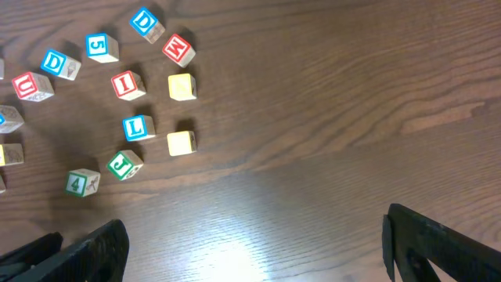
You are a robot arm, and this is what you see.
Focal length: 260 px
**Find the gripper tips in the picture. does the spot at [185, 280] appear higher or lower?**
The spot at [185, 280] is lower in the picture.

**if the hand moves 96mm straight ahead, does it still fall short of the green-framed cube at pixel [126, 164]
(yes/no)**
Yes

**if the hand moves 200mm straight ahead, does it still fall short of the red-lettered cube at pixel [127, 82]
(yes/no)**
Yes

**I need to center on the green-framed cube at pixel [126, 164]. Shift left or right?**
Left, that's it.

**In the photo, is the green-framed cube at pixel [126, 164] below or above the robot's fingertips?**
The green-framed cube at pixel [126, 164] appears above the robot's fingertips in the photo.

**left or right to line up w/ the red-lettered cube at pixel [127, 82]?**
I'm going with left.

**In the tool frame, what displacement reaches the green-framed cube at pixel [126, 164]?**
Shift 170mm left, 105mm down and 232mm forward.

